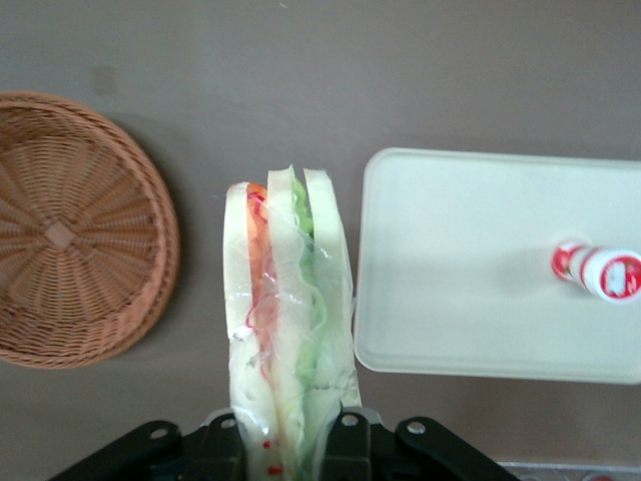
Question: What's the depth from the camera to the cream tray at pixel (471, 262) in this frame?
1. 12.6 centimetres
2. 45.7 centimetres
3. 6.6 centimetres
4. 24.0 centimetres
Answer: 2

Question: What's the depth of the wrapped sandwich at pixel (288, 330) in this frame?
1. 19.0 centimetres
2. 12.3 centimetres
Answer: 2

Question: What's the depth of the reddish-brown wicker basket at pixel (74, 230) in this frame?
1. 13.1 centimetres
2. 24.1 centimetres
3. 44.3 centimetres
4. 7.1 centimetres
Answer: 3

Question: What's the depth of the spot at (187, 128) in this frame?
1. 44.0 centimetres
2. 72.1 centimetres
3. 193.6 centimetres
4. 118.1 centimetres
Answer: 1

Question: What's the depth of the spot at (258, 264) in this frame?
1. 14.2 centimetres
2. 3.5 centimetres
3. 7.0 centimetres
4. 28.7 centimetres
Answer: 1

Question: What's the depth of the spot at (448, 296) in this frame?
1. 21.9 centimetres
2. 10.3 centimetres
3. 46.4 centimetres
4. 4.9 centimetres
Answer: 3

